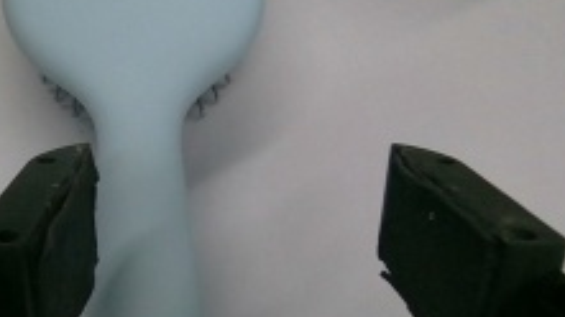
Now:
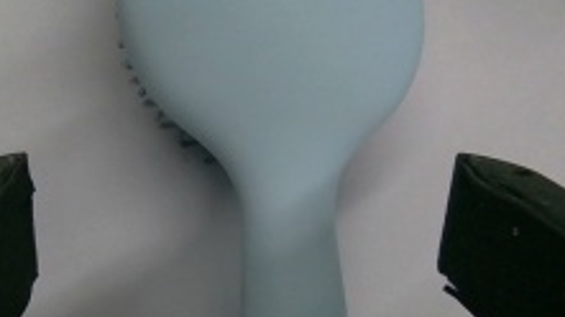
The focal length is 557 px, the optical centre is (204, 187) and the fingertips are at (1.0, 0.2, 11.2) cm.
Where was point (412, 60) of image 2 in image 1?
[252, 18]
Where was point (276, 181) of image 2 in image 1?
[123, 115]
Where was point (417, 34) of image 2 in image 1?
out of view
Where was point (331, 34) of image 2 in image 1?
out of view
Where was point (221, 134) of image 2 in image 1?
[79, 77]
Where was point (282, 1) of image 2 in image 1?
out of view
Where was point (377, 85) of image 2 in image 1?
[217, 36]
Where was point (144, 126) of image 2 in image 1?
[48, 109]
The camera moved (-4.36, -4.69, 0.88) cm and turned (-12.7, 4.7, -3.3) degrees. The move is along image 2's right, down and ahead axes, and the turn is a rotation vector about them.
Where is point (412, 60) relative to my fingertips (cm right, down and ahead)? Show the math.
In image 1: (252, 18)
Lens distortion: small
Without the rotation = (252, 18) rotated by (12.7, -4.7, 3.3) degrees = (223, -126)
Shift in x = 223 − 412 = -189 px
Pixels from centre = 223 − 204 = 19 px
Depth = (focal length × move right − pixels from centre × move ahead) ÷ shift = (557 × (-4.36) − 19 × 0.88) ÷ (-189) = (-2428.52 − 16.72) ÷ (-189) = -2445.24 ÷ (-189) = 12.9 cm
Right of the camera = (x − centre x) × depth ÷ focal length = (412 − 204) × 12.9 ÷ 557 = 4.8 cm
Down from the camera = (y − centre y) × depth ÷ focal length = (60 − 187) × 12.9 ÷ 557 = -2.9 cm
Offset = (right, down, depth) − fingertips = (4.8, -2.9, 12.9) − (1.0, 0.2, 11.2) = (3.8, -3.1, 1.7) cm
Between the fingers? no
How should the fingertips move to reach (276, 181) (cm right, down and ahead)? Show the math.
In image 1: (123, 115)
Lens distortion: small
Without the rotation = (123, 115) rotated by (12.7, -4.7, 3.3) degrees = (78, -25)
Shift in y = -25 − 181 = -206 px
Pixels from centre = -25 − 187 = -212 px
Depth = (focal length × move down − pixels from centre × move ahead) ÷ shift = (557 × (-4.69) − (-212) × 0.88) ÷ (-206) = (-2612.33 − (-186.56)) ÷ (-206) = -2425.77 ÷ (-206) = 11.8 cm
Right of the camera = (x − centre x) × depth ÷ focal length = (276 − 204) × 11.8 ÷ 557 = 1.5 cm
Down from the camera = (y − centre y) × depth ÷ focal length = (181 − 187) × 11.8 ÷ 557 = -0.1 cm
Offset = (right, down, depth) − fingertips = (1.5, -0.1, 11.8) − (1.0, 0.2, 11.2) = (0.5, -0.3, 0.6) cm
Between the fingers? maybe
